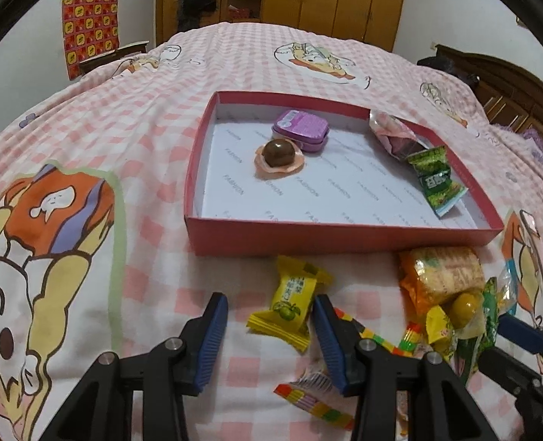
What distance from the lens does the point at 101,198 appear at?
13.1 centimetres

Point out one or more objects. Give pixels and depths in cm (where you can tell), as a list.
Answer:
- orange cracker pack [445, 273]: 12.0 cm
- red tray [346, 236]: 11.6 cm
- wooden headboard [513, 90]
- chocolate ball [277, 153]: 17.1 cm
- yellow candy [291, 303]: 10.7 cm
- colourful candy strip [315, 402]: 8.4 cm

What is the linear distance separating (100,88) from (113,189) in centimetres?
40.6

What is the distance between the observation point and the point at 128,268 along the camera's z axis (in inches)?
3.95

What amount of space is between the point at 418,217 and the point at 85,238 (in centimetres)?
24.8

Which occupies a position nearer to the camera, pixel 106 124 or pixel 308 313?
pixel 308 313

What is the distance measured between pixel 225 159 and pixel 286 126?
0.061 metres

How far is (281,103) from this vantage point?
22.1cm

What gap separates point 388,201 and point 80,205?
0.788 feet

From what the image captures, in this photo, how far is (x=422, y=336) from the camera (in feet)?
0.334

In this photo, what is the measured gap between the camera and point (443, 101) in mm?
698

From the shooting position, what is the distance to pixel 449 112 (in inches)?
25.63

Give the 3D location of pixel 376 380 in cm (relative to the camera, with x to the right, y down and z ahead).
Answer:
(3.3, 4.8, 5.4)

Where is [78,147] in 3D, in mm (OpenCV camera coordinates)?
(-204, -84, 176)

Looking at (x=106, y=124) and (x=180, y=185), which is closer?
(x=180, y=185)

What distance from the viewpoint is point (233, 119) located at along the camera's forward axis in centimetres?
22.1

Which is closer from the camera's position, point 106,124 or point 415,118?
point 106,124

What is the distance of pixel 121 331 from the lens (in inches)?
3.35
